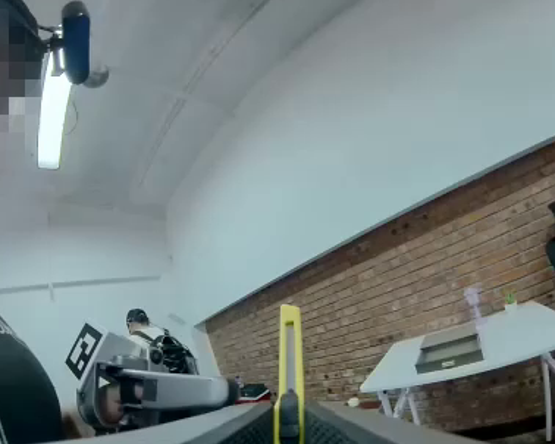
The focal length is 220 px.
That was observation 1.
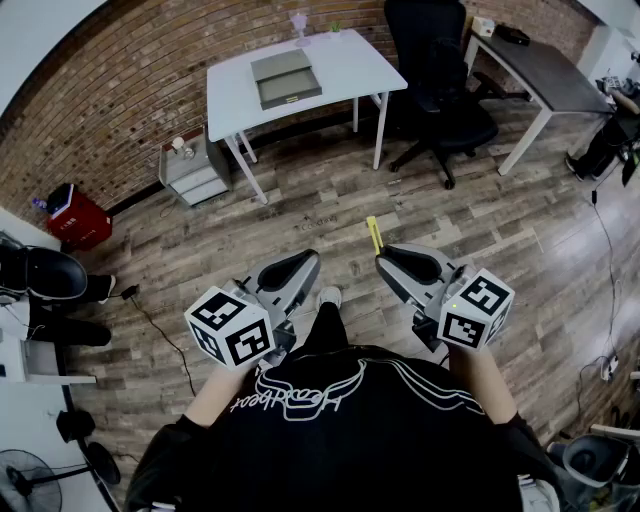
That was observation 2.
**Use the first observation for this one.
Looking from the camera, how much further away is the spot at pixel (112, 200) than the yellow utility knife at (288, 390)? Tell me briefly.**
My estimate is 2.41 meters.

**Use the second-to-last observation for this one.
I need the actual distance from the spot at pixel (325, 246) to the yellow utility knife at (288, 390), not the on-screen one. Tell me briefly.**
Roughly 1.26 meters.

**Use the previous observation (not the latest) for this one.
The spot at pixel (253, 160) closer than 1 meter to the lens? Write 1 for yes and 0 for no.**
0

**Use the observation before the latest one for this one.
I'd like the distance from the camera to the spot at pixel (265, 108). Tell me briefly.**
Roughly 1.89 meters.

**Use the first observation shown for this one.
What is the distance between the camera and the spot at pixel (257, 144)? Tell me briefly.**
Depth: 1.86 meters.

